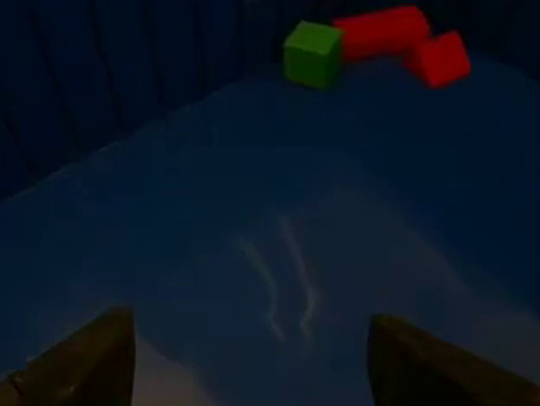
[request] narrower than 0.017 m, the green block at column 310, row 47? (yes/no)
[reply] no
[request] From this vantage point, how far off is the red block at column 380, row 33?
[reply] Close to 0.384 m.
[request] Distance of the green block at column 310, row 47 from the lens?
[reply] It's 0.365 m away.
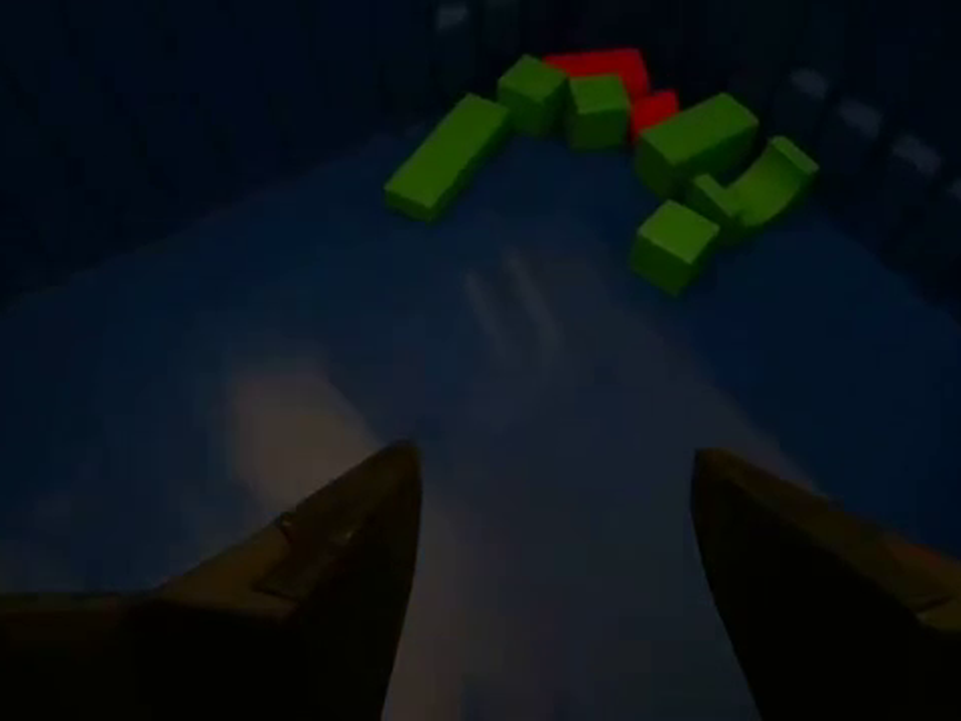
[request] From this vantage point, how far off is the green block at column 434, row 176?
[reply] Close to 0.351 m.
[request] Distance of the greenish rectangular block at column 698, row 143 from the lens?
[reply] It's 0.349 m away.
